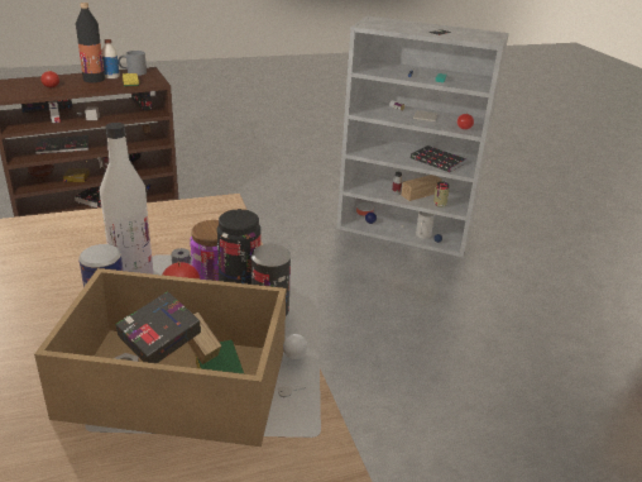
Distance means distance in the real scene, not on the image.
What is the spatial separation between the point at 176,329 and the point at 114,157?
1.097 ft

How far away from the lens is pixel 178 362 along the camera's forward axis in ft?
3.243

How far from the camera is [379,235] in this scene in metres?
2.925

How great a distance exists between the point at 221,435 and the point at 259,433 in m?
0.054

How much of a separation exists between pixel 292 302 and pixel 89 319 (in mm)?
351

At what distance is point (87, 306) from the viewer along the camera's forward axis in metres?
0.947

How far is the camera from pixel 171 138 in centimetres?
270.7

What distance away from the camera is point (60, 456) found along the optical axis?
834mm

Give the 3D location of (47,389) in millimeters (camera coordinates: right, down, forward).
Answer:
(-369, 199, 851)

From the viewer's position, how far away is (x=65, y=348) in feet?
2.910

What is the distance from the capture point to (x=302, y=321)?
3.584 ft

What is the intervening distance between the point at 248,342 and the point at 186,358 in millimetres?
100

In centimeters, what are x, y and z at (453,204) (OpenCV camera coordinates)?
(58.9, -16.4, 282.3)

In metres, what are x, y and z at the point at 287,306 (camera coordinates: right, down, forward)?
(-0.059, 0.113, 1.090)

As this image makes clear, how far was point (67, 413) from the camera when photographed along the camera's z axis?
872 millimetres

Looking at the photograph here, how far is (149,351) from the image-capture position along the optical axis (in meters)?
0.852
